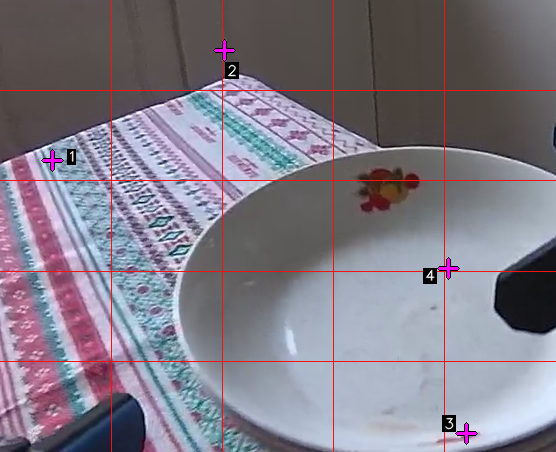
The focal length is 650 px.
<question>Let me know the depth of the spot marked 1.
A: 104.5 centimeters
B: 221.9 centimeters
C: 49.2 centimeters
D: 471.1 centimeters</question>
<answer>C</answer>
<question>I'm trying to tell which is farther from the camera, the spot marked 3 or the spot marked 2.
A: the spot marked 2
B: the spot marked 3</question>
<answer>A</answer>
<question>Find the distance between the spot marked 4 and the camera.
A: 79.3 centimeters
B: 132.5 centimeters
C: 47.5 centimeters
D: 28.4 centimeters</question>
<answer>D</answer>
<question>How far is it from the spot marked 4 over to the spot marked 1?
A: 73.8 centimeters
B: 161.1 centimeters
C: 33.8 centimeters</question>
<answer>C</answer>
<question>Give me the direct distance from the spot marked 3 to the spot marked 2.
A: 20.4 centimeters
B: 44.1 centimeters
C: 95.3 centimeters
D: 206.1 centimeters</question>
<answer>C</answer>
